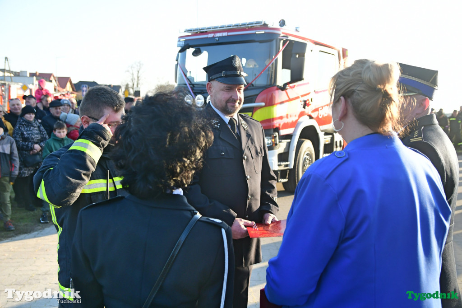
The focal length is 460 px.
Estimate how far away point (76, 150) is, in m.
2.356
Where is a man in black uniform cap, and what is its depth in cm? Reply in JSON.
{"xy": [235, 170], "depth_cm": 293.8}
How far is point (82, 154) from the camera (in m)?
2.345
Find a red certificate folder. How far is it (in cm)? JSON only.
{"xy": [267, 229], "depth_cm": 269.6}
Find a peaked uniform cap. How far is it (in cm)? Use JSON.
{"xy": [227, 71], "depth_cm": 310.8}
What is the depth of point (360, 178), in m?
1.844
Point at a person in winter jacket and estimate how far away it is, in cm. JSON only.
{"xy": [81, 174], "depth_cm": 233.3}
